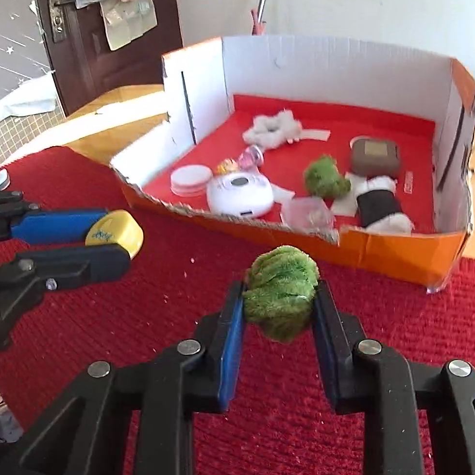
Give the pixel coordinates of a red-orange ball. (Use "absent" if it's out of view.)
absent
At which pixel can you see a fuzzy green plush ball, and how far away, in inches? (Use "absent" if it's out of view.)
x=281, y=297, 4.1 in
